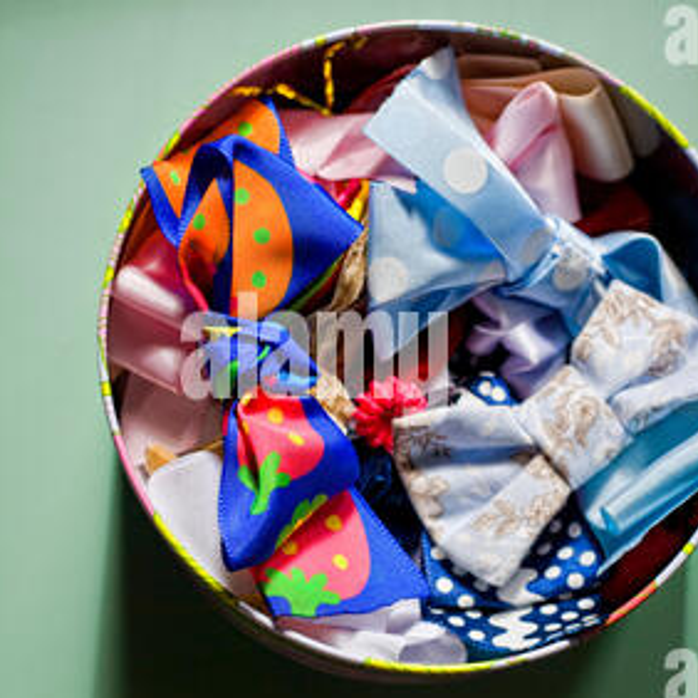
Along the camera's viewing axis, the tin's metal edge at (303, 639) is 0.45 m out.
